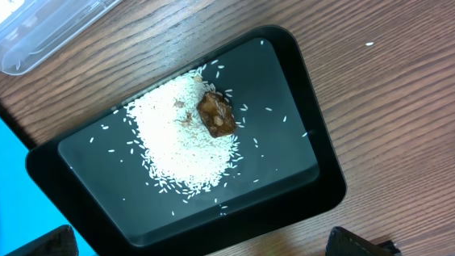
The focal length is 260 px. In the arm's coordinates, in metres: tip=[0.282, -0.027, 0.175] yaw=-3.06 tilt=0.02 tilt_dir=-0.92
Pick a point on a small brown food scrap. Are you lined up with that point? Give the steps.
Small brown food scrap: pixel (214, 108)
Spot straight below the gripper: (203, 112)
Error right in the picture: about 0.010 m
Error up in the picture: about 0.003 m
Picture right, in the arm's axes = (cos(yaw), sin(yaw)) = (cos(-3.06), sin(-3.06)) = (-0.997, -0.082)
Picture up, in the arm's axes = (-sin(yaw), cos(yaw)) = (0.082, -0.997)
Move = error right * picture right + error up * picture up = 0.010 * (-0.997, -0.082) + 0.003 * (0.082, -0.997) = (-0.010, -0.004) m
Goal = tip + move = (0.282, -0.027) + (-0.010, -0.004) = (0.272, -0.031) m
Length of the move = sqrt((-0.010)^2 + (-0.004)^2) = 0.011 m
Lined up (within 0.02 m)? 0.011 < 0.02, so yes
